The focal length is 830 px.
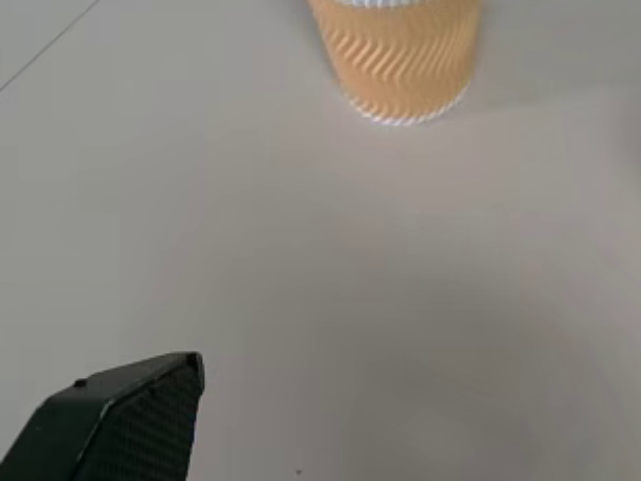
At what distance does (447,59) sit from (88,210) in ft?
0.49

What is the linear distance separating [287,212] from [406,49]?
0.07m

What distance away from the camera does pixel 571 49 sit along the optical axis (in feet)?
1.08

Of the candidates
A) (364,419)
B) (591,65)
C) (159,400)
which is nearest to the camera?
(159,400)

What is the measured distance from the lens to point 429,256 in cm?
28.9

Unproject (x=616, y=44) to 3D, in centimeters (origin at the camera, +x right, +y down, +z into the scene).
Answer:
(11.9, -7.8, 32.5)

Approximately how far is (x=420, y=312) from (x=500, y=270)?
31 mm

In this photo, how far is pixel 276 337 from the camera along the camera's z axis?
0.924 feet

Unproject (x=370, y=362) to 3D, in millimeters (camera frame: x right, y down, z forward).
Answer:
(17, 41, 270)

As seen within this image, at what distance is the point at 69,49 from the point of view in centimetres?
38.1

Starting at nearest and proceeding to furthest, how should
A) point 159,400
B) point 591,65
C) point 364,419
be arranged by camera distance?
point 159,400 < point 364,419 < point 591,65

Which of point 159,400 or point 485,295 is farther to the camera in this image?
point 485,295

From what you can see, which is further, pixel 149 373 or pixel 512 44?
pixel 512 44

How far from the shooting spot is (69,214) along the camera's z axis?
32.9cm

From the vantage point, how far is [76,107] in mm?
360

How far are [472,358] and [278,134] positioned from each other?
0.407 feet

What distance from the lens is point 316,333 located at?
0.28 m

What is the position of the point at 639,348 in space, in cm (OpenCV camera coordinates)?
(10.3, 3.5, 25.5)

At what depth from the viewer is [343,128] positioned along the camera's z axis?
0.33 m

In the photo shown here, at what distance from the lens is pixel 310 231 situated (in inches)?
11.99

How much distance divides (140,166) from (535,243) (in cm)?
15.8

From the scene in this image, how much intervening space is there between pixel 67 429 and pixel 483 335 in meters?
0.21

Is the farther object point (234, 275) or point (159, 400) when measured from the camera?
point (234, 275)
